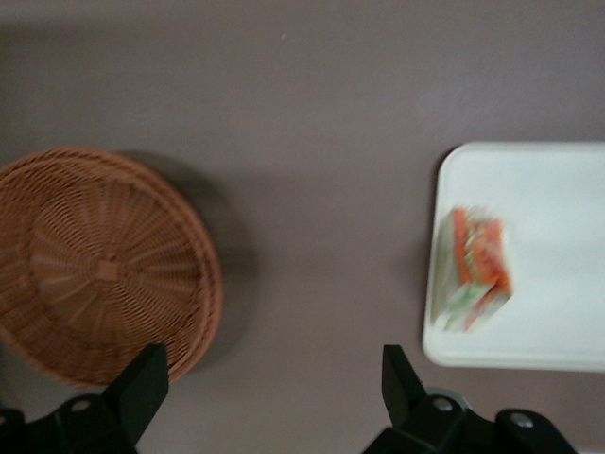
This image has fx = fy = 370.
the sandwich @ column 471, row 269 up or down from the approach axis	down
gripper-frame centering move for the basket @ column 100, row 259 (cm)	23.7 to the left / 2.9 down
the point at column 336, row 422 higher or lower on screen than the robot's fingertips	lower
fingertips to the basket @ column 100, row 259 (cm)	37.1
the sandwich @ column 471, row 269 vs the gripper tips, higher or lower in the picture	higher
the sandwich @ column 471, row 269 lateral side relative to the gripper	right
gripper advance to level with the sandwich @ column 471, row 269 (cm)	22.0
